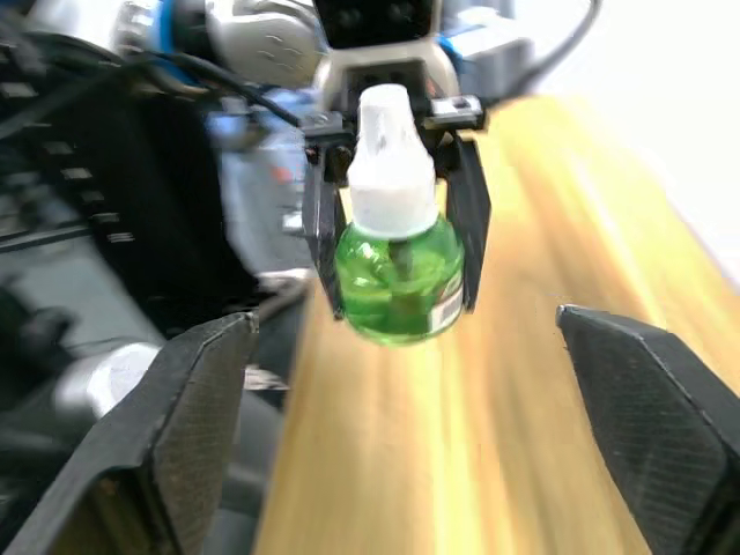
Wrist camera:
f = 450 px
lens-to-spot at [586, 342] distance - 9cm
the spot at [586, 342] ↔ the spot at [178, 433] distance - 8cm
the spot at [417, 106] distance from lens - 18cm
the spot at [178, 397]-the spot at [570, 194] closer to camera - the spot at [178, 397]
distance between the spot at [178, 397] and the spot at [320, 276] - 9cm
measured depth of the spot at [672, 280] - 30cm
